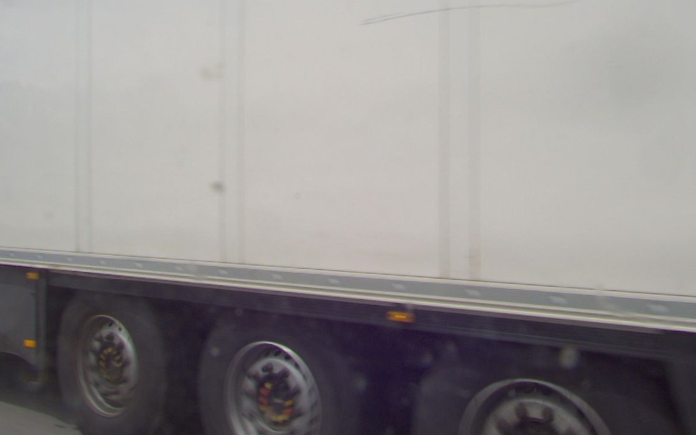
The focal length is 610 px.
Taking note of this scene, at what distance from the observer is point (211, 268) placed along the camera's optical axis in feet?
10.2

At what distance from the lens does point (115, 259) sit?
3.52m

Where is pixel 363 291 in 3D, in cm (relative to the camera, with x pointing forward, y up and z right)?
(262, -30, 7)

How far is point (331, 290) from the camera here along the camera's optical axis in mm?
2730

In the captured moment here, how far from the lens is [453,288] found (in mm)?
2342

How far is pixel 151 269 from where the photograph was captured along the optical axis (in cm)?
335

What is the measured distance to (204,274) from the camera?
10.3 feet

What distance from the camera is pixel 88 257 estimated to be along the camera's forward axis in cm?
371

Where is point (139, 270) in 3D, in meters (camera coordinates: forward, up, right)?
(3.40, -0.28, -1.15)

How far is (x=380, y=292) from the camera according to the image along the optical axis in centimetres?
256

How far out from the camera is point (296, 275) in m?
2.87

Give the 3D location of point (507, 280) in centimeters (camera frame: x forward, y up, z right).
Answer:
(226, -22, 59)
